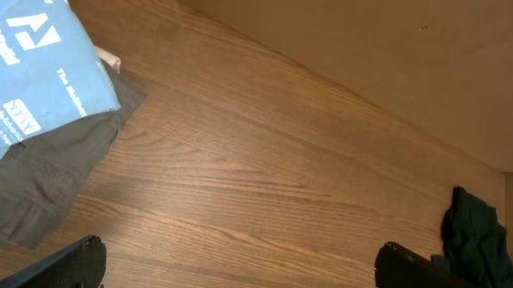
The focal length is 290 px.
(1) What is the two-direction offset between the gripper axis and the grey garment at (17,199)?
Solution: 26.3 cm left and 12.4 cm down.
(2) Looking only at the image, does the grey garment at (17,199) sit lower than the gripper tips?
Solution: No.
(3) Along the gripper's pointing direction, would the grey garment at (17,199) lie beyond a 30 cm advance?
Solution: No.
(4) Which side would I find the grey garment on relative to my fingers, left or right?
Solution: Left.
